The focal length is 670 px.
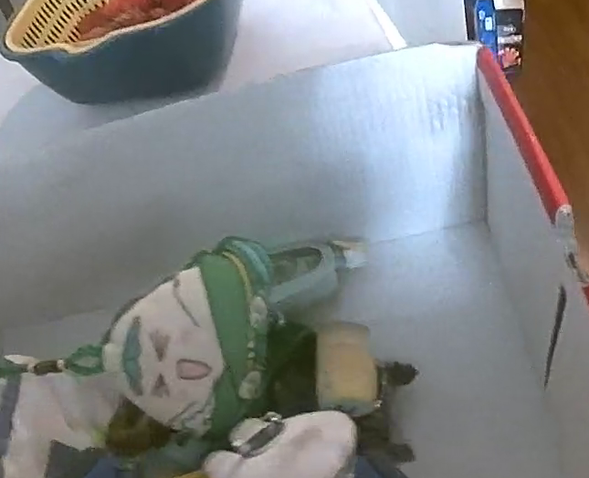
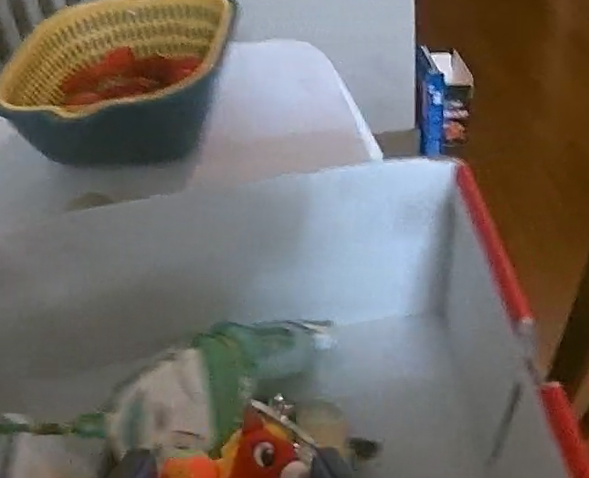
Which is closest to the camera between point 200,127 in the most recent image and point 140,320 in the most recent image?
point 140,320 in the most recent image

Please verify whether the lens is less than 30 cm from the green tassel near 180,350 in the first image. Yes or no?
yes

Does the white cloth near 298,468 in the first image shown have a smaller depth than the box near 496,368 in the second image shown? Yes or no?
yes

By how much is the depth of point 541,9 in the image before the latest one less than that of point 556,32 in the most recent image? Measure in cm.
33.7 cm

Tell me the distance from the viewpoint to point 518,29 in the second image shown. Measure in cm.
211.4 cm

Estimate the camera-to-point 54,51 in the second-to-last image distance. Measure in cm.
40.9 cm

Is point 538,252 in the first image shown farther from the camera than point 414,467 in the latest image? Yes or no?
no

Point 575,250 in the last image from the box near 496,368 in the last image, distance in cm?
125.7 cm

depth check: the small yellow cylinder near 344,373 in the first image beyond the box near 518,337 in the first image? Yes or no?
no

